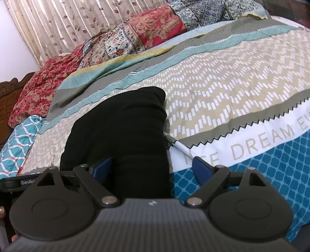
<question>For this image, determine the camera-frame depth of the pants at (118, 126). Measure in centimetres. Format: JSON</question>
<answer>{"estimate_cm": 16.8}</answer>
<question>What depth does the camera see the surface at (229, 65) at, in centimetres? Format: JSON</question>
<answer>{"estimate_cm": 26.2}</answer>
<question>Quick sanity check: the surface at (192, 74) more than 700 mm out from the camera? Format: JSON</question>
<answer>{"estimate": false}</answer>
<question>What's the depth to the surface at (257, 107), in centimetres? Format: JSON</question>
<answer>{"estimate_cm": 15.9}</answer>
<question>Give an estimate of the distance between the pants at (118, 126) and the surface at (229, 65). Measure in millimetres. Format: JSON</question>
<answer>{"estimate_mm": 262}</answer>
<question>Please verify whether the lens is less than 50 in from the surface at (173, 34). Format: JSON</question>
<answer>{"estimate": true}</answer>
